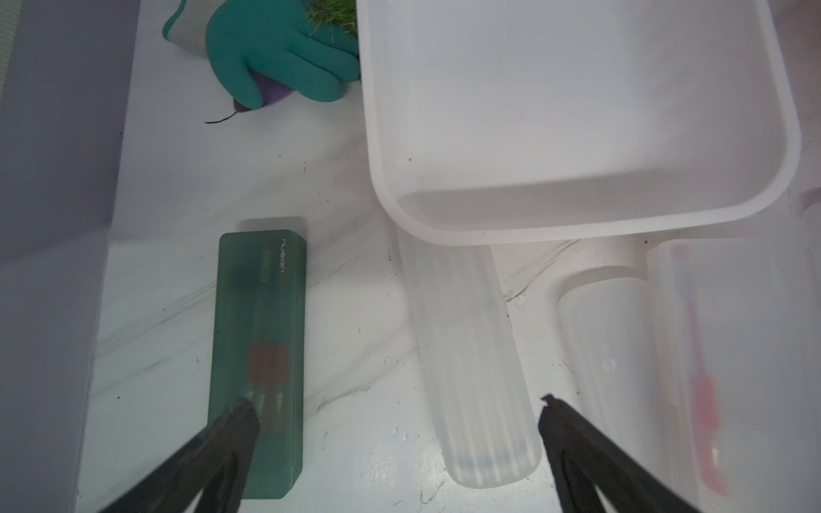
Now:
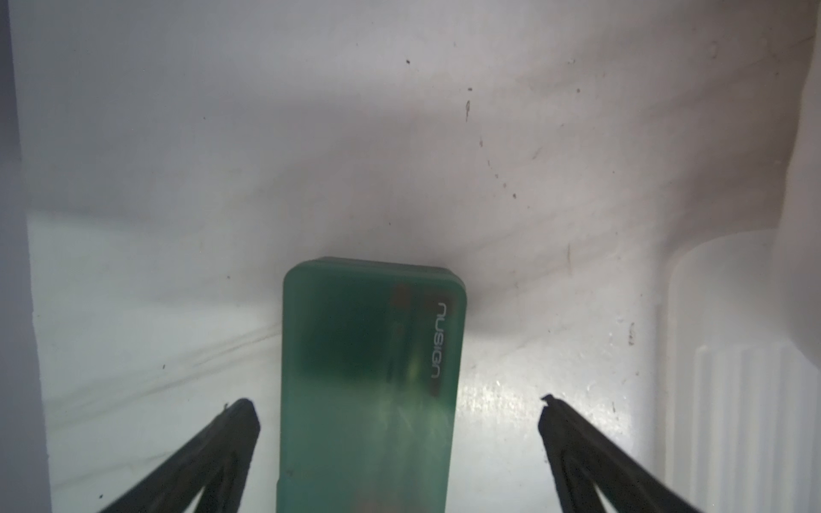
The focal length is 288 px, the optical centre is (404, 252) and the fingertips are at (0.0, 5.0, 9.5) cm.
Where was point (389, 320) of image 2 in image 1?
[263, 251]
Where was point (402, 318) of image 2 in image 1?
[268, 249]
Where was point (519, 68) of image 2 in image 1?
[324, 152]
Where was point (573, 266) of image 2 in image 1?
[357, 227]
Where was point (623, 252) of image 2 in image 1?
[378, 218]
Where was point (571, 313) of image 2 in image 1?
[360, 249]
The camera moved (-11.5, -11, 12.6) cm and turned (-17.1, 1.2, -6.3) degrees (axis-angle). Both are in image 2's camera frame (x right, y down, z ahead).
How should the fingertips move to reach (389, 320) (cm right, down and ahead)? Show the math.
Same point in image 1: (263, 251)
Lens distortion: small
Corrected for the turn = (263, 251) rotated by (17.1, -1.2, 6.3) degrees = (253, 145)
Parallax in y = 145 - 320 = -175 px
Pixels from centre = 145 - 252 = -107 px
Depth = (focal length * move down - pixels from centre * move ahead) / parallax = (288 * (-11) - (-107) * 12.6) / (-175) = (-3168 - (-1348.2)) / (-175) = -1819.8 / (-175) = 10.4 cm
Right of the camera: about -0.5 cm
Down from the camera: about 2.3 cm
From the fingertips = (right, down, depth) - fingertips = (-0.5, 2.3, 10.4) - (0.0, 5.0, 9.5) = (-0.5, -2.7, 0.9) cm
If I closed now, would that point be between the fingertips? no
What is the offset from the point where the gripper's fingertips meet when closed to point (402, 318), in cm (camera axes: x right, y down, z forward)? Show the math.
Same point in image 1: (268, 249)
Lens distortion: small
Corrected for the turn = (268, 249) rotated by (17.1, -1.2, 6.3) degrees = (259, 143)
Parallax in y = 143 - 318 = -175 px
Pixels from centre = 143 - 252 = -109 px
Depth = (focal length * move down - pixels from centre * move ahead) / parallax = (288 * (-11) - (-109) * 12.6) / (-175) = (-3168 - (-1373.4)) / (-175) = -1794.6 / (-175) = 10.3 cm
Right of the camera: about -0.1 cm
Down from the camera: about 2.2 cm
From the fingertips = (right, down, depth) - fingertips = (-0.1, 2.2, 10.3) - (0.0, 5.0, 9.5) = (-0.1, -2.8, 0.8) cm
If I closed now, would that point be between the fingertips? no
